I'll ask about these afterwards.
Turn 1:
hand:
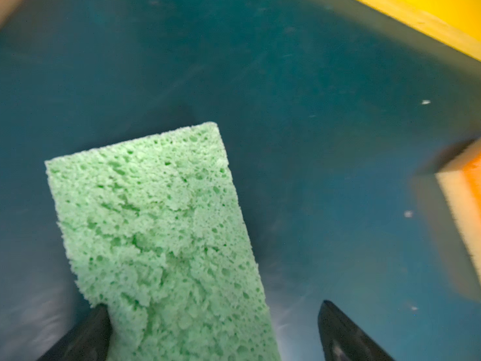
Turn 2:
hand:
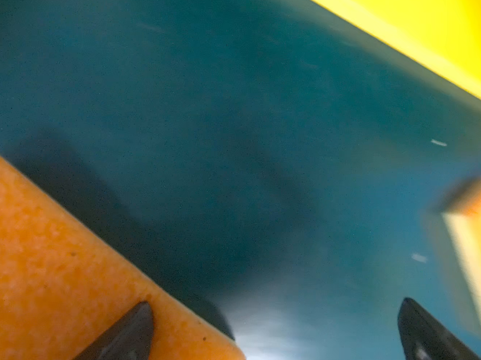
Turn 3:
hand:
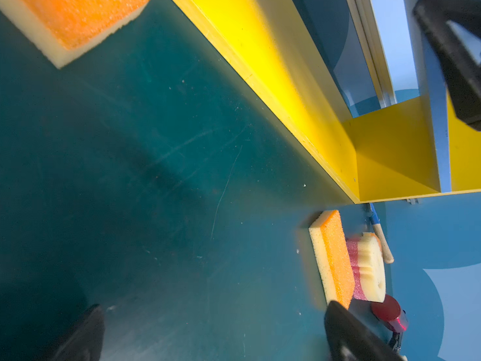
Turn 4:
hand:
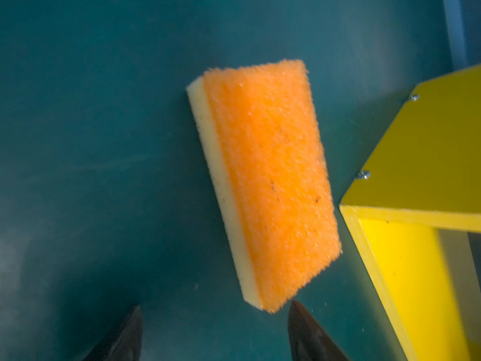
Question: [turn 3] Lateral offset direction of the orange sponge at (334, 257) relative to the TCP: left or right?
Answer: I'm going with right.

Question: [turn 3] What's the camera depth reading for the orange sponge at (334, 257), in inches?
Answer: 11 inches or so.

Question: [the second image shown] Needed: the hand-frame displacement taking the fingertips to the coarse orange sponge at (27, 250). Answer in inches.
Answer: 3 inches left, 1 inch up and 0 inches forward in the hand's frame.

